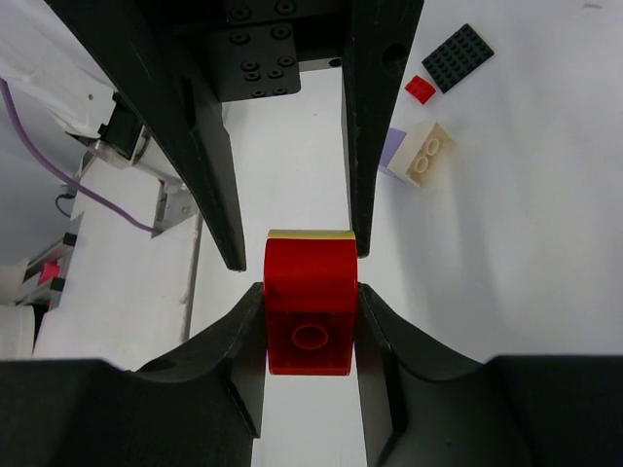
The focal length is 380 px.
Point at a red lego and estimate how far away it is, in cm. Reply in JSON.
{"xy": [310, 267], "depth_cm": 13.0}
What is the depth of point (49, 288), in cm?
85.1
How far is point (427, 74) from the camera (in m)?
0.34
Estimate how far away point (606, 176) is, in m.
0.23
